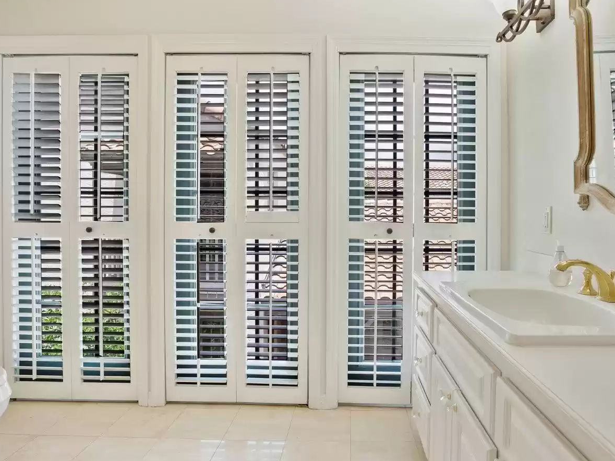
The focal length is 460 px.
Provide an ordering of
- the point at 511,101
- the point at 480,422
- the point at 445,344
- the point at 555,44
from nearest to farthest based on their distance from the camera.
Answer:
the point at 480,422 < the point at 445,344 < the point at 555,44 < the point at 511,101

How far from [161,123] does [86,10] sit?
734mm

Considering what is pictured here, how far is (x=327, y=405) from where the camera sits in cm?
250

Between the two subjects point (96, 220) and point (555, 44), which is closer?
point (555, 44)

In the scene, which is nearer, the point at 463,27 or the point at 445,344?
the point at 445,344

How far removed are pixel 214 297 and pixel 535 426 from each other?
1957 mm

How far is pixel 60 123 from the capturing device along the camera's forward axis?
8.26 ft

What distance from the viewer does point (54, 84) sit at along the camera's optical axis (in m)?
2.53

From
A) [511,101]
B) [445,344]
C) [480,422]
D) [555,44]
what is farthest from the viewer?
[511,101]

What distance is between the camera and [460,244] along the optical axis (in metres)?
2.47

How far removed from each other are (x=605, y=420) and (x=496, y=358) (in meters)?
0.39

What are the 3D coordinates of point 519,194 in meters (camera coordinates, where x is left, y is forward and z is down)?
(-1.06, 2.30, -0.18)

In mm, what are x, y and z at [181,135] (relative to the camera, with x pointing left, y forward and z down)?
(674, 2501, -512)

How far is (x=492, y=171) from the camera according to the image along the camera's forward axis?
2405 mm

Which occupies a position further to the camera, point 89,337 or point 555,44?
point 89,337

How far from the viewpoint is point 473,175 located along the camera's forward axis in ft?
7.99

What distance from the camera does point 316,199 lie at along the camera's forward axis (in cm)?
245

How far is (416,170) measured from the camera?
7.97 feet

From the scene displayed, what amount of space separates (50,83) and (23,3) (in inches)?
17.7

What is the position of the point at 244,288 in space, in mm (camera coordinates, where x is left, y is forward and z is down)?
(339, 2524, 311)

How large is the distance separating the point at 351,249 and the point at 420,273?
1.74 feet

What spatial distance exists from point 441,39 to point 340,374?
1853mm

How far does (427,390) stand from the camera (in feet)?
5.81
